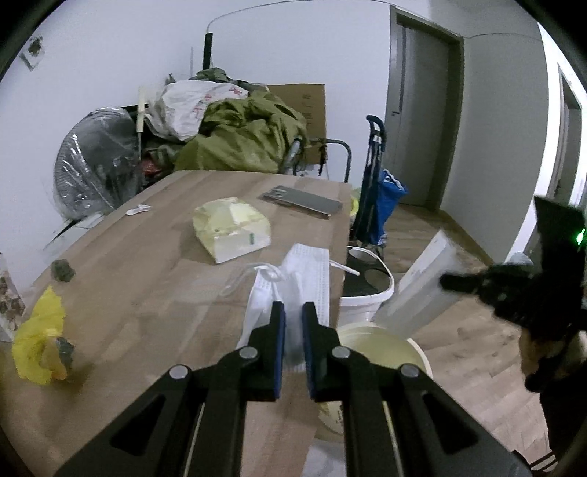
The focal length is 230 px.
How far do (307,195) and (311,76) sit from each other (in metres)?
1.629

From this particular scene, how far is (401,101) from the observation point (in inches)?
68.09

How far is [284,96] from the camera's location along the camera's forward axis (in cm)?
154.0

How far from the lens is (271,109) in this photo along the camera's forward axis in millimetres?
778

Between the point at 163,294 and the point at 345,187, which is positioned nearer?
the point at 163,294

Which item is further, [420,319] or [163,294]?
[163,294]

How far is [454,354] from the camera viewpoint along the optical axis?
86.4 cm

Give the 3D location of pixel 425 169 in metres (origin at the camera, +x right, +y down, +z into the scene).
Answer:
(1.587, -0.943, 2.173)

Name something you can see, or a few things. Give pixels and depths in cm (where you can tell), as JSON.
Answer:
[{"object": "plastic bag", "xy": [422, 289], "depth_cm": 19.8}, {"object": "wooden table", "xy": [147, 294], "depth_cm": 26.3}, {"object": "crumpled yellow bag", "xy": [36, 345]}, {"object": "small wrapper", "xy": [137, 210], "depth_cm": 45.7}, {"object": "phone", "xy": [301, 200], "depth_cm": 47.0}, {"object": "yellow tissue pack", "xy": [231, 227], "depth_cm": 30.5}]

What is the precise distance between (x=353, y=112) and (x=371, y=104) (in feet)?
0.616

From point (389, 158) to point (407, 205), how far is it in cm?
62.1

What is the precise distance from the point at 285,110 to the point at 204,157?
0.654 m

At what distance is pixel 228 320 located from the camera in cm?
24.3

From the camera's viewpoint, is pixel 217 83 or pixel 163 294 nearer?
pixel 163 294

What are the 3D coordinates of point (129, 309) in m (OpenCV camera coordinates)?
(-0.215, 0.080, 0.237)

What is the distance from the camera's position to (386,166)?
2172mm

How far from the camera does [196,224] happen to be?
1.187 ft

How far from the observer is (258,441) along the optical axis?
0.453 ft
